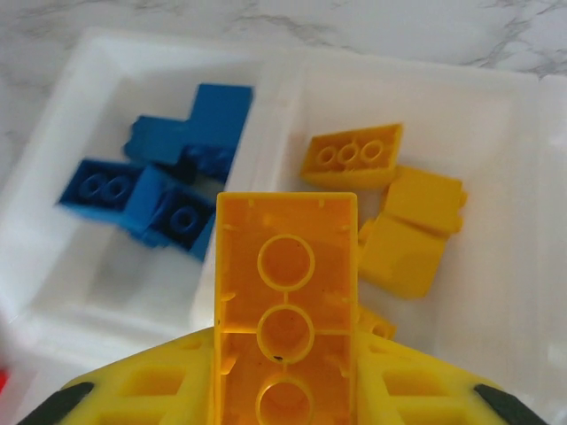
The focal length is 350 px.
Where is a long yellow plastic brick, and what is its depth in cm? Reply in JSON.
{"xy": [286, 301], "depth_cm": 7.2}
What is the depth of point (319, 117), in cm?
20.8
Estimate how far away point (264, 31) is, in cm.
28.8
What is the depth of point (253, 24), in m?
0.292
